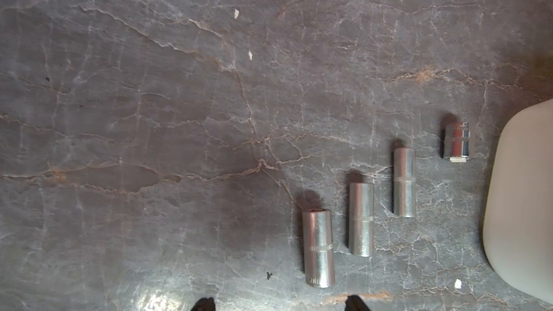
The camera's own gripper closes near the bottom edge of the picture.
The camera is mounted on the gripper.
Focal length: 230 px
For the fingertips to be even with the slim socket at (361, 208), the arm must advance 7.3 centimetres.
I need to move sideways to line up with the slim socket at (361, 208), and the move is 5.7 centimetres to the right.
